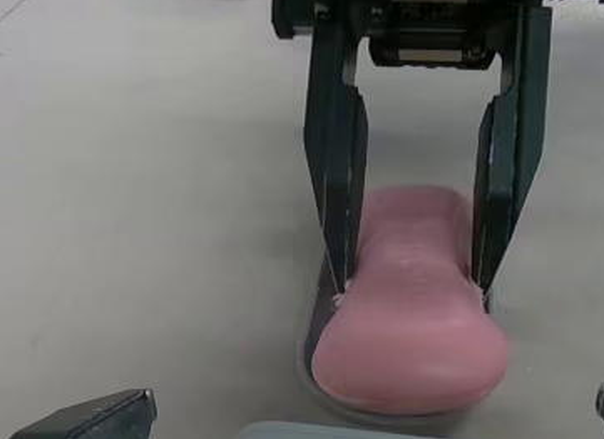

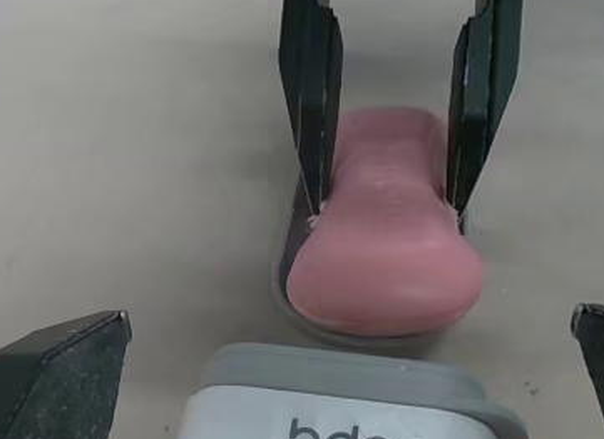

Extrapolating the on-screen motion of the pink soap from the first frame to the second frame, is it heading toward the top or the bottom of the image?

The top.

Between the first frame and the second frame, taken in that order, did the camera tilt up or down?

Down.

